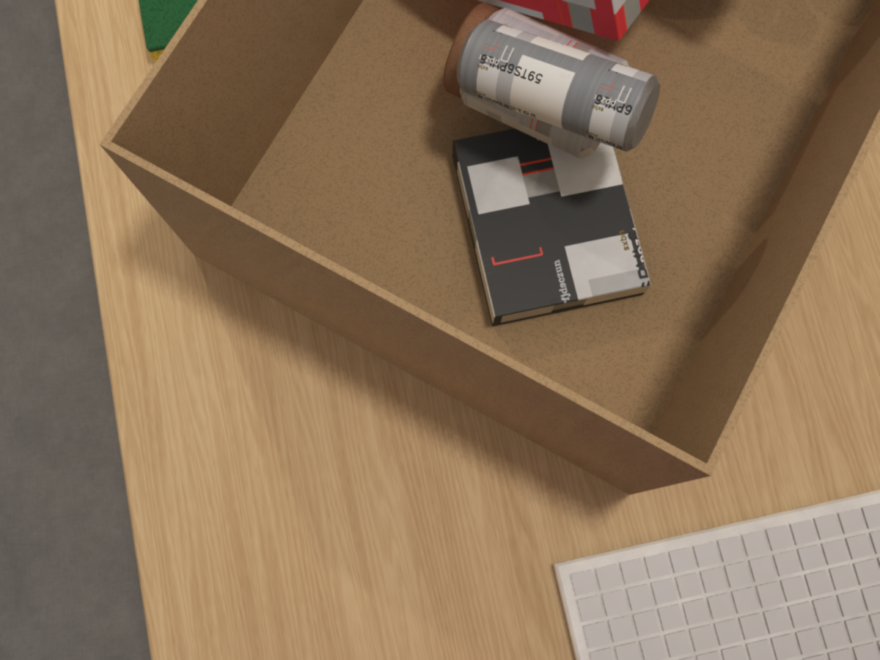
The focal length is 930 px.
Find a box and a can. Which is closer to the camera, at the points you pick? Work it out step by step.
Box: pixel (547, 226), depth ≈ 73.2 cm
Can: pixel (558, 84), depth ≈ 61.9 cm
Compare the depths: 61.9 < 73.2
Answer: can
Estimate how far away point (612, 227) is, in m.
0.732
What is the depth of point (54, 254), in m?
1.622
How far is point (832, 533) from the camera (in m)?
0.698
